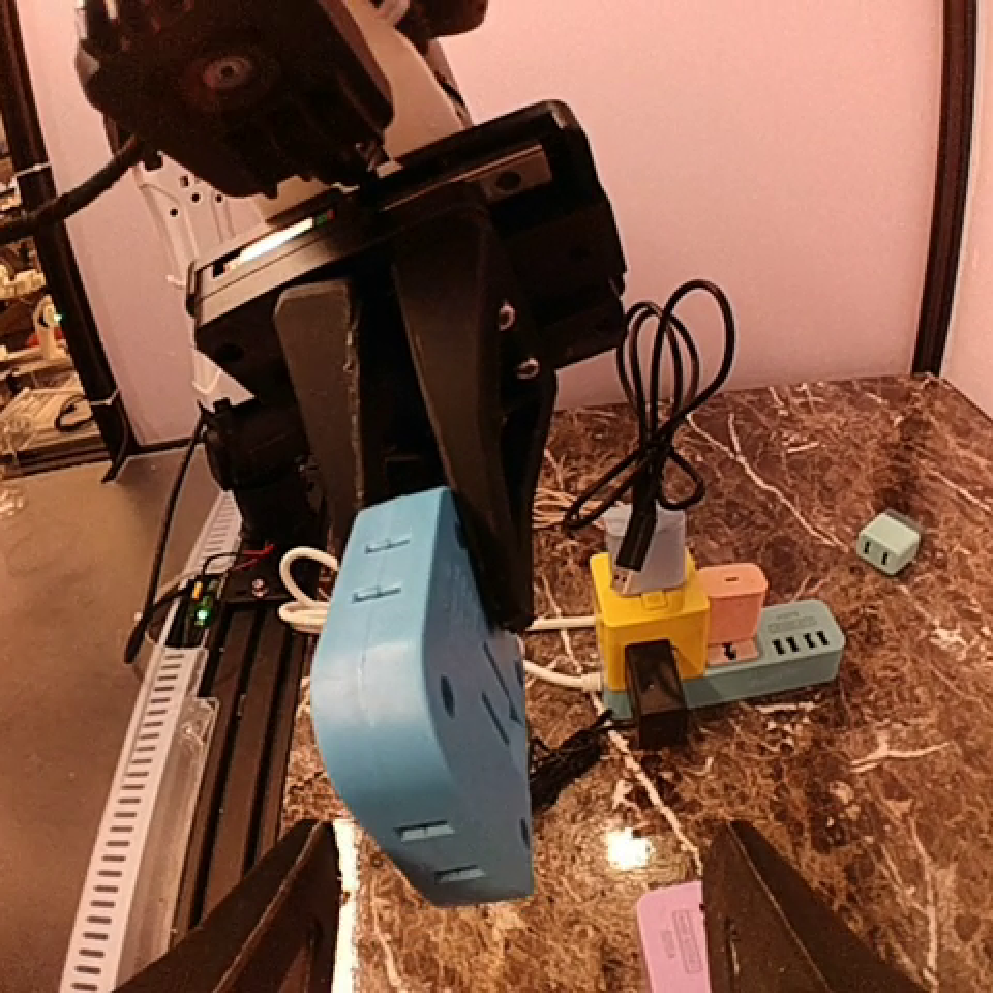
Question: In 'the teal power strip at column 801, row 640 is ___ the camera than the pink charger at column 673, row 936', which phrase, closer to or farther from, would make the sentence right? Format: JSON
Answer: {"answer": "farther from"}

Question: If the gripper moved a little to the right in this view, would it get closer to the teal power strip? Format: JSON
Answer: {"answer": "yes"}

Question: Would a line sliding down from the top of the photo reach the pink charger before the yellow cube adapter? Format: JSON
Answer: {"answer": "no"}

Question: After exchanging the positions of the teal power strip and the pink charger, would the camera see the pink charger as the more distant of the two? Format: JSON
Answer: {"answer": "yes"}

